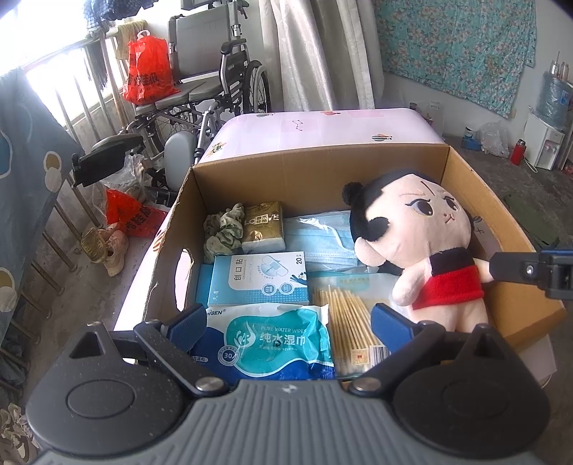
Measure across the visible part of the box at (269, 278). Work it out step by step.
Physical size: about 11.3 cm
Edge pixels: (211, 279), (305, 278)
Size in pixels = sqrt((305 - 211)^2 + (279 - 278)^2) = 94 px
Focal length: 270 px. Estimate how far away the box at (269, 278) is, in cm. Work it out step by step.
Depth = focal length * physical size / size in pixels = 270 * 11.3 / 94 = 32.5 cm
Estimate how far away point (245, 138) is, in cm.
77.2
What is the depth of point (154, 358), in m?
0.071
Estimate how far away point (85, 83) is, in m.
1.119
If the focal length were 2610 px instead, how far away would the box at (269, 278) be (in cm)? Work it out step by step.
Depth = focal length * physical size / size in pixels = 2610 * 11.3 / 94 = 313.8 cm
